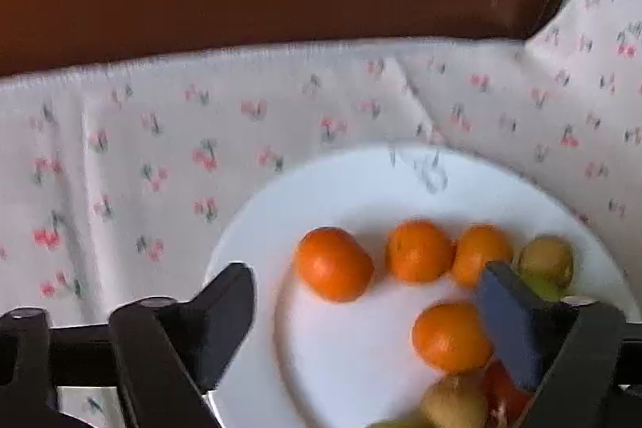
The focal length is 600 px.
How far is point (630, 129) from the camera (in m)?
0.371
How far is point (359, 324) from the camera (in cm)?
24.2
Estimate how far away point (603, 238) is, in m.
0.316
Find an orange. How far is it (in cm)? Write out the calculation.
Position in the image: (334, 264)
Edges: (304, 237), (361, 294)
Size in pixels = sqrt((361 - 304)^2 + (294 - 237)^2) = 81 px
Physical size: about 3.2 cm
Depth = focal length * physical size / size in pixels = 600 * 3.2 / 81 = 23.7 cm
